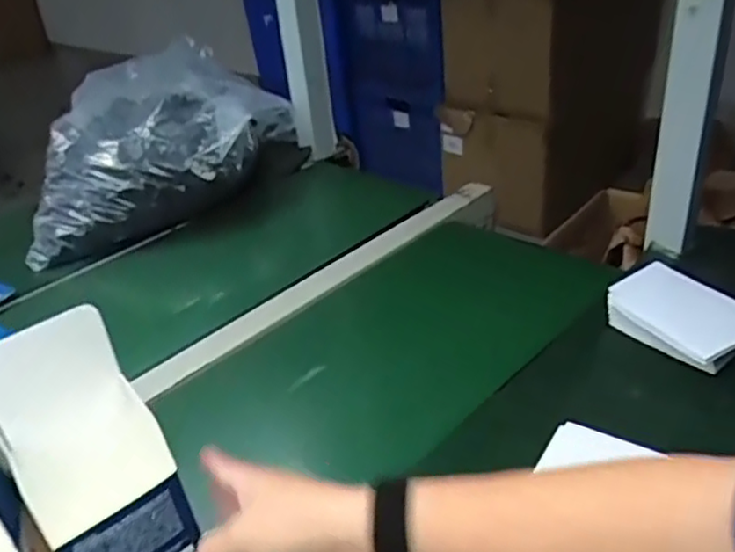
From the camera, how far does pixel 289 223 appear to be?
42.35 inches

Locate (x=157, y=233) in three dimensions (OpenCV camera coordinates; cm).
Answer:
(-27.4, -5.6, 87.8)

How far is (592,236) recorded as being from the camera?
46.41 inches

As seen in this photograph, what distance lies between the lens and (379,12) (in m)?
2.001

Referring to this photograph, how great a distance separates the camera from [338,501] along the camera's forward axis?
1.187ft

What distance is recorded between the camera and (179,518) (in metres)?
0.438

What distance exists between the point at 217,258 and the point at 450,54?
46.20 inches

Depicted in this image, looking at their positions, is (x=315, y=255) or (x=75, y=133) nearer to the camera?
(x=75, y=133)

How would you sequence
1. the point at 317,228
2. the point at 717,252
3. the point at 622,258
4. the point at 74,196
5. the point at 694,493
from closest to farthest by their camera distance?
the point at 694,493
the point at 717,252
the point at 74,196
the point at 622,258
the point at 317,228

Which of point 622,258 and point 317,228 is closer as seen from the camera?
point 622,258

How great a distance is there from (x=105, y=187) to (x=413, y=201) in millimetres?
500

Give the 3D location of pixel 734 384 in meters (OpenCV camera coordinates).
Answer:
(0.346, 0.102, 0.632)

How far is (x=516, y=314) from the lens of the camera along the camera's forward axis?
89.7cm

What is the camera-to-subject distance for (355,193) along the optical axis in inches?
42.71

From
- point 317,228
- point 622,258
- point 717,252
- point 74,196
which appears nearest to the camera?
point 717,252

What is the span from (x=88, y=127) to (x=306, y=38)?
31.7 cm

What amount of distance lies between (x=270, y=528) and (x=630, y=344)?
1.333ft

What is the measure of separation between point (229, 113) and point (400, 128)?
132.0 centimetres

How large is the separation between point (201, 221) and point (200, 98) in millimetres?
171

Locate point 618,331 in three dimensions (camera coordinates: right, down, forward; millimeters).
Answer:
(237, 53, 634)

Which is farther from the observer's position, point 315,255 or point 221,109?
point 315,255

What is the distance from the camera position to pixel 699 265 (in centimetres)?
68.1

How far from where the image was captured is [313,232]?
43.93 inches
